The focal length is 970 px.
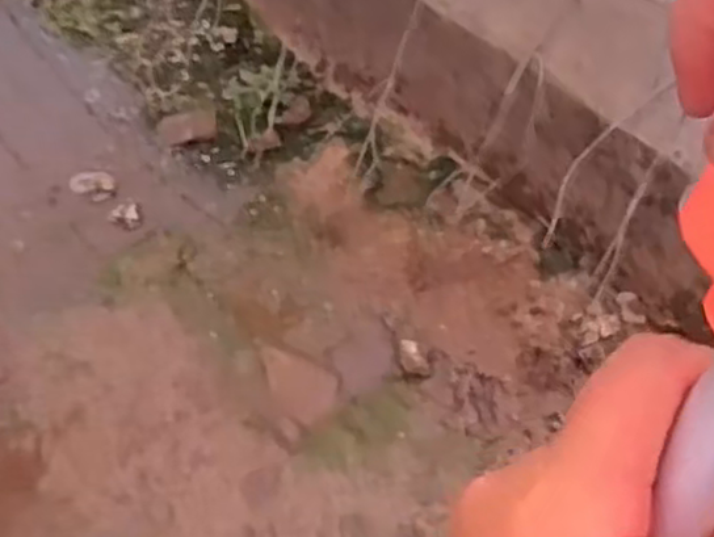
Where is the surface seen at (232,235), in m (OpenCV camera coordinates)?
(-0.128, -0.034, 1.018)

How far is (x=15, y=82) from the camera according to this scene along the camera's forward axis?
123.6 cm

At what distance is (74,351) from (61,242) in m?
0.146

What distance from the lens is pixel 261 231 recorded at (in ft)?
3.336

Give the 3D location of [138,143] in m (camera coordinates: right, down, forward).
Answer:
(-0.249, -0.142, 1.134)

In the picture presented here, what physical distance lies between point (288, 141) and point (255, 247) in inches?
6.06

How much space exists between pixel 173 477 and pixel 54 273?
28.2cm

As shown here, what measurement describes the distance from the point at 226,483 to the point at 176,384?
0.401 ft

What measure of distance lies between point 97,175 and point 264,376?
35.4cm

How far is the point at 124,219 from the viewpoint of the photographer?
1.055 meters

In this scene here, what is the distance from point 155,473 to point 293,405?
13.2 cm

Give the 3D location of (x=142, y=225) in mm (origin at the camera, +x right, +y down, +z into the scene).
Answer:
(-228, -46, 1052)

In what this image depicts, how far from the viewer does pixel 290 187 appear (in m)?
1.043

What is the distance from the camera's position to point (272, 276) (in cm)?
97.6

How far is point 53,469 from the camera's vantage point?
86.3 cm

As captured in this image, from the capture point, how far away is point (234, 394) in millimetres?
889

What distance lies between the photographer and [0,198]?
1.098m

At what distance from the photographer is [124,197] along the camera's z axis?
1077 millimetres
